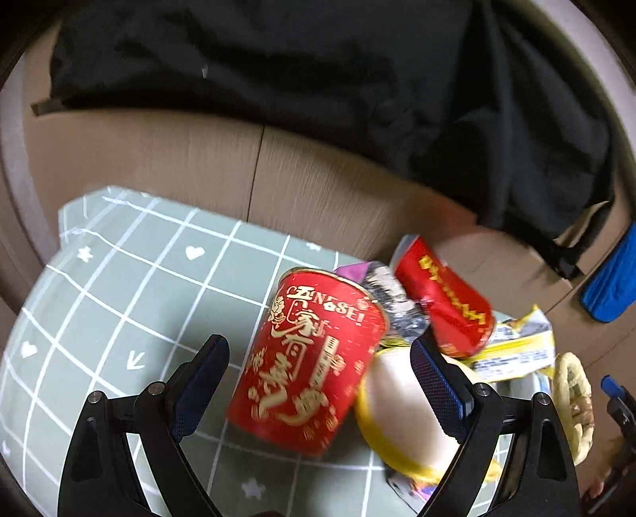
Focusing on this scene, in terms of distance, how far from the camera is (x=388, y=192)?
18.0 centimetres

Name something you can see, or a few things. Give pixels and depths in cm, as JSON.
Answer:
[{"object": "red paper cup", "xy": [309, 373], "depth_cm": 9.6}, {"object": "yellow-rimmed white lid", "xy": [394, 413], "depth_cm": 10.9}, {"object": "yellow wrapper", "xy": [517, 349], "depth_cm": 15.4}, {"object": "red can", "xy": [445, 298], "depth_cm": 15.1}, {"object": "green grid cloth", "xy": [119, 286], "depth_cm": 13.9}]

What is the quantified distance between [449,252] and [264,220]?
0.18m

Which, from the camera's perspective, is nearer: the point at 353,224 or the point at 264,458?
the point at 264,458

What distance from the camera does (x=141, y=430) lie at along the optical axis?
0.144 ft

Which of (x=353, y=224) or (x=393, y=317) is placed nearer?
(x=393, y=317)

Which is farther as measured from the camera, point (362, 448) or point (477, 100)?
point (362, 448)

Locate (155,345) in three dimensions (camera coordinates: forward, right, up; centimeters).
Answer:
(12.6, -10.6, -5.0)

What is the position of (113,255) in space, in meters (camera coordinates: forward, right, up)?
(0.150, -0.171, 0.011)

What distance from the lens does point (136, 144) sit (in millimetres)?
163

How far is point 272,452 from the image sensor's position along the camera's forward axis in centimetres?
11.1

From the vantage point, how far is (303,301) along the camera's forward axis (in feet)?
0.37

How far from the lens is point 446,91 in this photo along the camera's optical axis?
0.10 metres

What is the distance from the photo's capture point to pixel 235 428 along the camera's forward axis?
114mm

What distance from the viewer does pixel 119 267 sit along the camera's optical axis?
14.6 cm

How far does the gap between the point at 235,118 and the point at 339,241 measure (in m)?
0.14

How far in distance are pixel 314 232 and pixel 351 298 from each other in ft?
0.37

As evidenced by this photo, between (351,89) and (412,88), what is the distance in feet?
0.12
